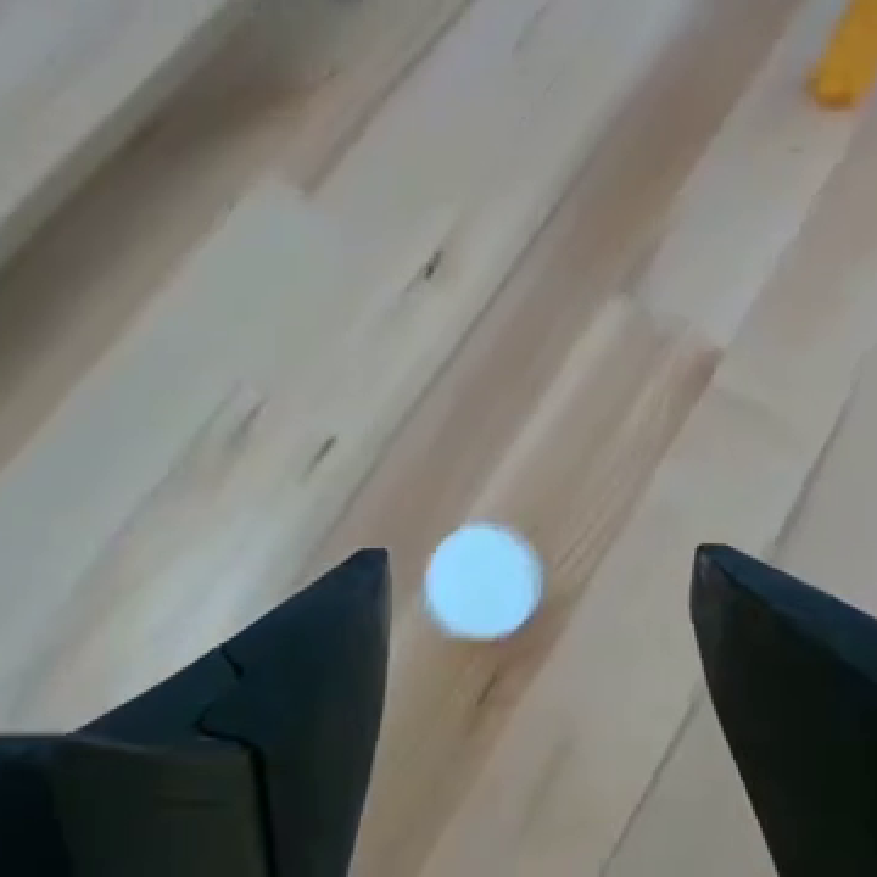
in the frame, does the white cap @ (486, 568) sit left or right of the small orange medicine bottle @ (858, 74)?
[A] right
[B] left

B

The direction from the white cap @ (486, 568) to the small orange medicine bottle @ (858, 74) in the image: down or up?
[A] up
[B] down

A

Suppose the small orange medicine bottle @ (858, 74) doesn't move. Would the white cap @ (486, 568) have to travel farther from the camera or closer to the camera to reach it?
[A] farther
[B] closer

A

